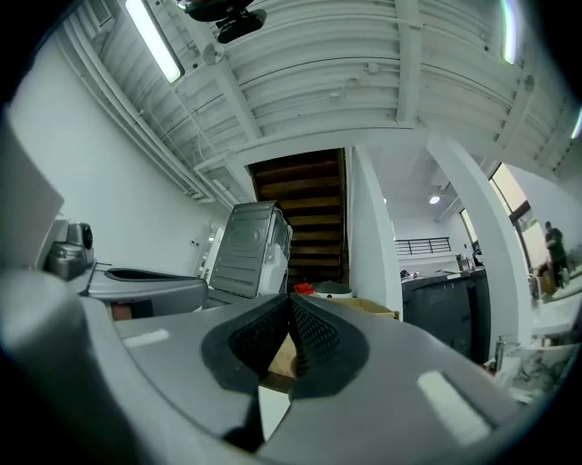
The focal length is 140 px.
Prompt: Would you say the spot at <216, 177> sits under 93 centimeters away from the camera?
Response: No

